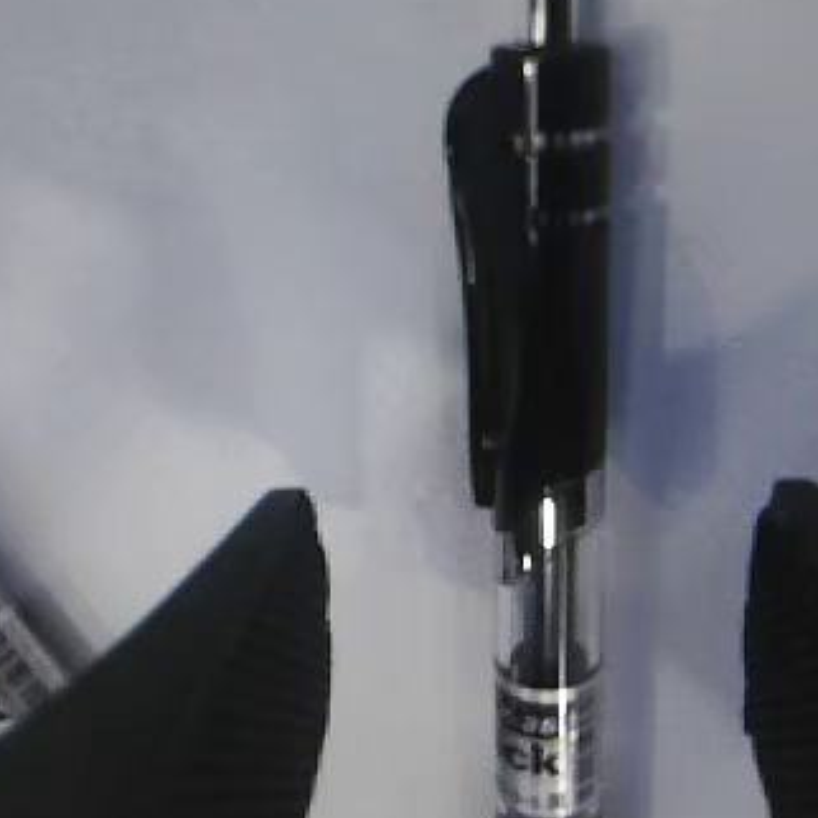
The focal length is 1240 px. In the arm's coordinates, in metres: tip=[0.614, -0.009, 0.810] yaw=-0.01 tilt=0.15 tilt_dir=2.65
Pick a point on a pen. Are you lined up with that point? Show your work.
Pen: pixel (544, 458)
Going straight down, the gripper lands at: (537, 497)
Error right in the image ≈ 0.001 m
Error up in the image ≈ 0.004 m
Image right, in the arm's axes = (cos(yaw), sin(yaw)) = (cos(-0.01), sin(-0.01)) = (1.000, -0.010)
Image up, in the arm's axes = (-sin(yaw), cos(yaw)) = (0.010, 1.000)
Move = error right × image right + error up × image up = 0.001 × (1.000, -0.010) + 0.004 × (0.010, 1.000) = (0.001, 0.004) m
New position = tip + move = (0.614, -0.009) + (0.001, 0.004) = (0.615, -0.005) m
Length of the move = √(0.001² + 0.004²) = 0.004 m
Lined up (within 0.02 m)? 0.004 < 0.02, so yes
